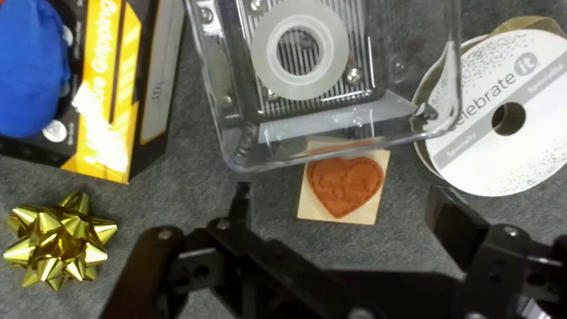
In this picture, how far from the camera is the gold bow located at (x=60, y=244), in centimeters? 20.8 cm
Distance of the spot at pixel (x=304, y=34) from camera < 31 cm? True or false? True
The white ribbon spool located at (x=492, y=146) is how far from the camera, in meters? 0.196 m
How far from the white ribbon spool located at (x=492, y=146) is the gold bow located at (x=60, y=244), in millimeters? 276 mm
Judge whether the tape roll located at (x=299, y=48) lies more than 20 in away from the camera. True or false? False
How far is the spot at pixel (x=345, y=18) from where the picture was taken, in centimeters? 19.4 cm
